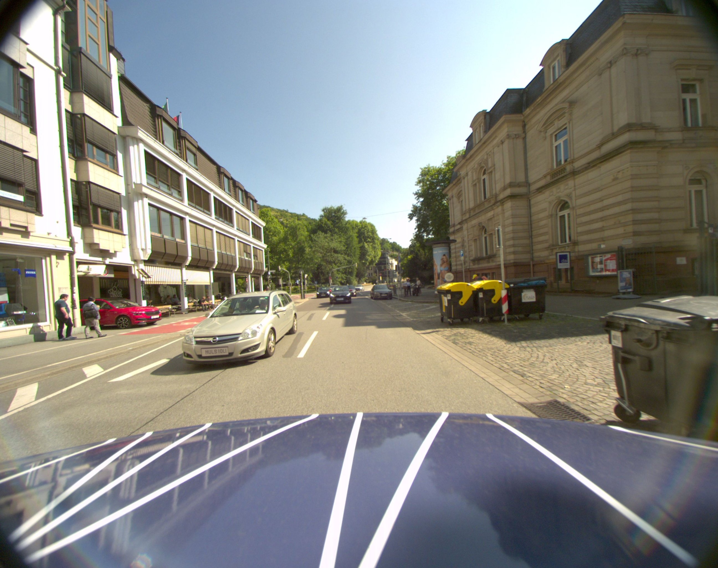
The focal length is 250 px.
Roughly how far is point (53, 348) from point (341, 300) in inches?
564

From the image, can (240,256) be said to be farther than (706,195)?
Yes

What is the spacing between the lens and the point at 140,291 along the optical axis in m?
15.2

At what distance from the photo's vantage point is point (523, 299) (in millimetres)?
8121

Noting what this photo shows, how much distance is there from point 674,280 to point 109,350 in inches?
881

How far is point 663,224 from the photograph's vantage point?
11.3 meters

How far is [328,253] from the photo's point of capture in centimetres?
6684

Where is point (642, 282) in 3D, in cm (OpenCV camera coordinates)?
(1228, -19, 1096)

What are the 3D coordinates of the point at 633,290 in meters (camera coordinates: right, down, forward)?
(11.31, 0.15, 10.44)

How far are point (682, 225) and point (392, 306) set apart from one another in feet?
46.6

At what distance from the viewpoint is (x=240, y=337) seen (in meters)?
5.02

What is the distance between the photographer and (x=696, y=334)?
2136mm

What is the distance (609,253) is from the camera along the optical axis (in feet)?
39.8

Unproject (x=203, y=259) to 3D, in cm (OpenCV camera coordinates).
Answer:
(-1313, -228, 2110)

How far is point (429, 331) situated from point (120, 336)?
12880 millimetres

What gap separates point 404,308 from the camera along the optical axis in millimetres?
16106

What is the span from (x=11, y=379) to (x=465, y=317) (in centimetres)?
1186

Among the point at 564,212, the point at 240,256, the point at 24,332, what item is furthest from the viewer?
the point at 240,256

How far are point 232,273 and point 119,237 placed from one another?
14.1m

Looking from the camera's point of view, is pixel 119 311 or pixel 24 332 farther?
pixel 119 311

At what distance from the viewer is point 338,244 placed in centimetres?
6979

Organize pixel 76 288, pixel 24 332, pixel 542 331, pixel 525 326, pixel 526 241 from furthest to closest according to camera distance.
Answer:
pixel 526 241, pixel 76 288, pixel 24 332, pixel 525 326, pixel 542 331

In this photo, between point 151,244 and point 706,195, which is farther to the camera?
point 151,244
